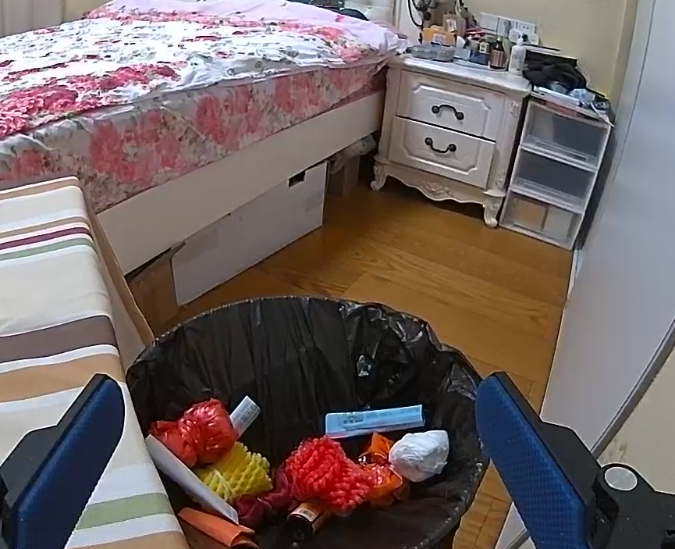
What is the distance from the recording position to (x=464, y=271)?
1.532 meters

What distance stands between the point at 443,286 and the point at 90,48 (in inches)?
51.11

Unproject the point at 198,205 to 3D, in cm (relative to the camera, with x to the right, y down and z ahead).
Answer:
(-32.5, -16.0, 108.9)

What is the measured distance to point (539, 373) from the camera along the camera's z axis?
46.03 inches

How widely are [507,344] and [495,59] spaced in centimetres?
114.1

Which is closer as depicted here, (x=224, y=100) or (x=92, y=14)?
(x=224, y=100)

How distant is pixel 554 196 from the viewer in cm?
166.8

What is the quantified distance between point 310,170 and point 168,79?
667 mm

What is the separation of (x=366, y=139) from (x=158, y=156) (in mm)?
1067

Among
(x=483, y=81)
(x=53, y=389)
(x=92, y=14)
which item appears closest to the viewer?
(x=53, y=389)

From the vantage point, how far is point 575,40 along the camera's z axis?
1664 mm

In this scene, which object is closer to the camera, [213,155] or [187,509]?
[187,509]

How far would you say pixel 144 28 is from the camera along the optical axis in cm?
160.5

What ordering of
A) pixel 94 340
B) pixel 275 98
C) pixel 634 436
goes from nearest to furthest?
pixel 94 340 < pixel 634 436 < pixel 275 98

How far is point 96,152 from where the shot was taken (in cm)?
76.4

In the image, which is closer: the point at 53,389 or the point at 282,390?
the point at 53,389

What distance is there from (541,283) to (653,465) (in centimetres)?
129.7

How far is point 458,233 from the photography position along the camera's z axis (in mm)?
1740

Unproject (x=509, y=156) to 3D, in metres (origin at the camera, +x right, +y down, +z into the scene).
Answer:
(0.635, -0.422, 1.646)

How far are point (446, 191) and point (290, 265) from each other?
2.386 ft

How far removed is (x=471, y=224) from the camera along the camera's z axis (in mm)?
1800

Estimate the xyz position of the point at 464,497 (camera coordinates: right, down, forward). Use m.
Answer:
(0.083, 0.142, 0.277)

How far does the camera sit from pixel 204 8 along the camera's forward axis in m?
1.836
